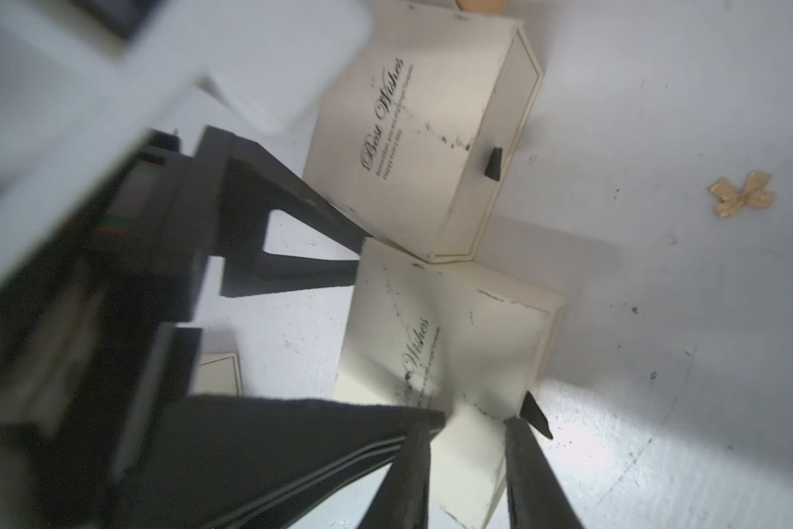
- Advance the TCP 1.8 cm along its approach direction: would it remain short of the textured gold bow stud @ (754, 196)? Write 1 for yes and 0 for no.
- 1
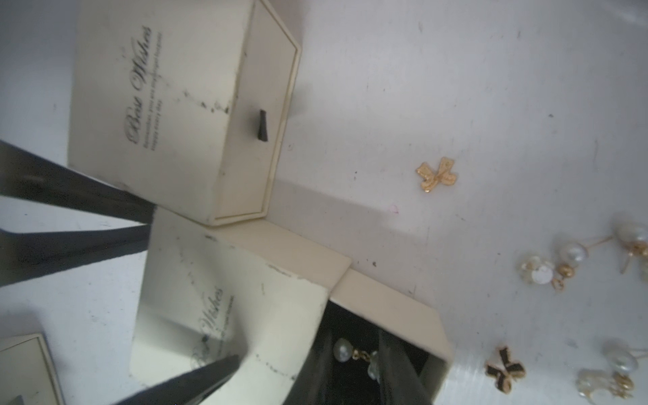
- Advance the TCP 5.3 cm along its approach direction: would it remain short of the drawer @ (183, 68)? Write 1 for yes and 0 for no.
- 0
